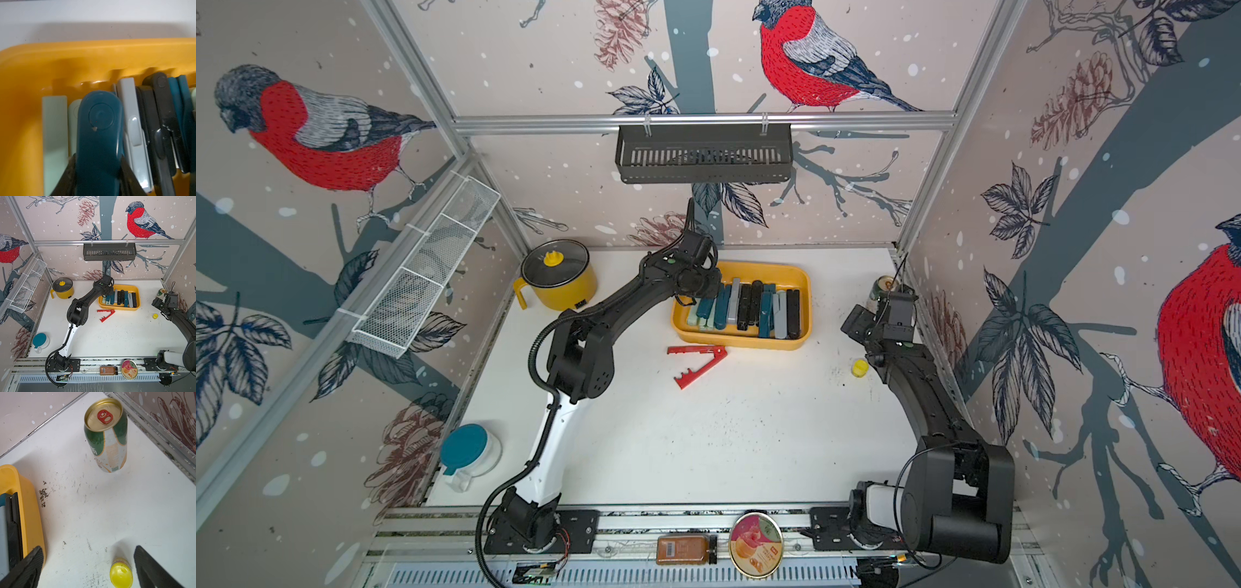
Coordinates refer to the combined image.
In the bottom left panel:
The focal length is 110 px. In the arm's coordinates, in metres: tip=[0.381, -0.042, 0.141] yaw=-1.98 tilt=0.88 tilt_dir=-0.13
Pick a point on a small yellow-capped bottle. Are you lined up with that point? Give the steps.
Small yellow-capped bottle: pixel (121, 574)
Where the gripper would land if lowered straight down: (110, 542)
Error right in the picture ~ 0.018 m
Error up in the picture ~ -0.038 m
Picture right, in the arm's axes = (cos(yaw), sin(yaw)) = (cos(-1.98), sin(-1.98)) = (-0.398, -0.917)
Picture up, in the arm's axes = (-sin(yaw), cos(yaw)) = (0.917, -0.398)
Move = error right * picture right + error up * picture up = 0.018 * (-0.398, -0.917) + (-0.038) * (0.917, -0.398) = (-0.042, -0.001) m
Target = tip + move = (0.381, -0.042) + (-0.042, -0.001) = (0.339, -0.043) m
Distance to move = sqrt((-0.042)**2 + (-0.001)**2) = 0.042 m
Lined up (within 0.02 m)? 0.042 >= 0.02, so no
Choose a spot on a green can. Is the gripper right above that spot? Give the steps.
Green can: pixel (107, 436)
Where the gripper would land if lowered straight down: (110, 542)
Error right in the picture ~ 0.020 m (measured in the arm's xy plane; from this camera angle, the point appears left of the landing spot)
Error up in the picture ~ 0.128 m
Picture right, in the arm's axes = (cos(yaw), sin(yaw)) = (cos(-1.98), sin(-1.98)) = (-0.398, -0.917)
Picture up, in the arm's axes = (-sin(yaw), cos(yaw)) = (0.917, -0.398)
Move = error right * picture right + error up * picture up = 0.020 * (-0.398, -0.917) + 0.128 * (0.917, -0.398) = (0.109, -0.069) m
Target = tip + move = (0.381, -0.042) + (0.109, -0.069) = (0.490, -0.111) m
Distance to move = sqrt(0.109**2 + (-0.069)**2) = 0.129 m
Lined up (within 0.02 m)? 0.129 >= 0.02, so no
